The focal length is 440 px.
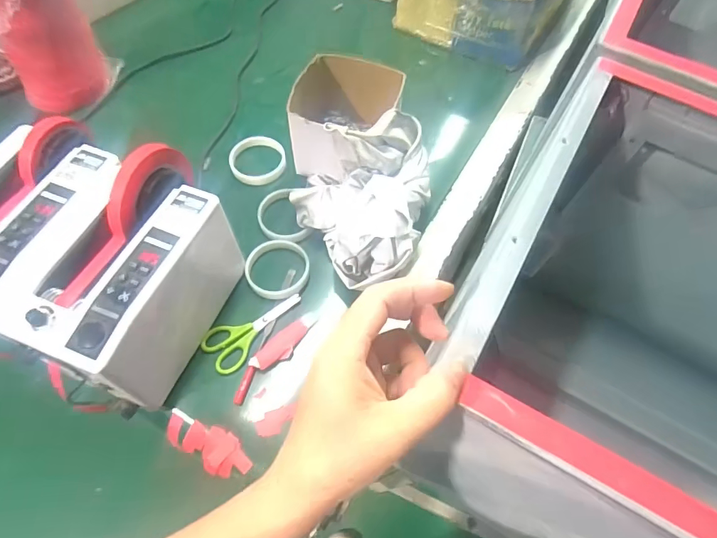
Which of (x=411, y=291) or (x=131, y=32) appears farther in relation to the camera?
(x=131, y=32)

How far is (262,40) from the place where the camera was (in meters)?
0.862

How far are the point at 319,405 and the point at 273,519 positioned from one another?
0.057 m

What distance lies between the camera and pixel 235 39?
2.837 ft

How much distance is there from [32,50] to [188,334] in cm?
48.6

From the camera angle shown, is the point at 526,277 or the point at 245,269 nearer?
the point at 526,277

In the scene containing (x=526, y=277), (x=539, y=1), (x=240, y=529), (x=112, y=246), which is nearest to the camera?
(x=240, y=529)

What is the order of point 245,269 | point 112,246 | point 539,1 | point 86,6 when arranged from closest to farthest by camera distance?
point 112,246 < point 245,269 < point 539,1 < point 86,6

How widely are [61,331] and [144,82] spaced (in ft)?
1.836

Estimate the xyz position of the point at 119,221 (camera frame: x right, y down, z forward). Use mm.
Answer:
(-250, -49, 464)

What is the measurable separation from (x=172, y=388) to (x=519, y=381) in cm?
41.3

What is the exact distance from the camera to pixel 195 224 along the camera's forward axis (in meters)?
0.463

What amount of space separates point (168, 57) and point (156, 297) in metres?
0.600

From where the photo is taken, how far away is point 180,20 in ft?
2.857

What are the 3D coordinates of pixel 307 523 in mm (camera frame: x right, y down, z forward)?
(-22, 111, 194)

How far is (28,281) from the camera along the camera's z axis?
43.1 centimetres

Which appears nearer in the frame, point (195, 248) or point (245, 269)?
point (195, 248)

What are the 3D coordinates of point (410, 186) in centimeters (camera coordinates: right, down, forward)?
(6.7, -10.8, 58.0)

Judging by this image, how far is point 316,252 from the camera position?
61.6cm

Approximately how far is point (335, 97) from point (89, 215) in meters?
0.392

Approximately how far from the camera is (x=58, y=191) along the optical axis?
477 millimetres

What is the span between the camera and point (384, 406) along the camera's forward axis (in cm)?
19.6

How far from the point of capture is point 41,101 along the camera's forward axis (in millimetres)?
719
